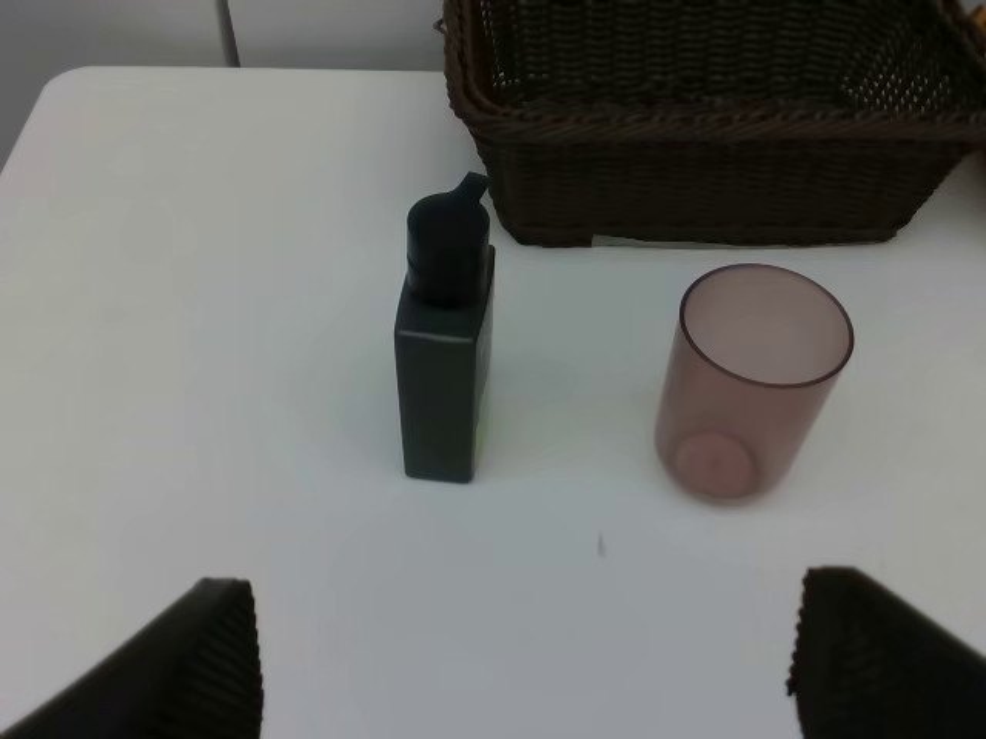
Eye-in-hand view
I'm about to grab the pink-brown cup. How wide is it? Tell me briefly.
Looks like 2.5 inches.
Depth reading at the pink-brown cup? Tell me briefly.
16.3 inches from the camera.
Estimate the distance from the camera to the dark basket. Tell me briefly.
Roughly 18.3 inches.
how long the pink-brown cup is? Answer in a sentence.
It's 4.3 inches long.
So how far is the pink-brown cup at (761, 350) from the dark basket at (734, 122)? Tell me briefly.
About 4.8 inches apart.
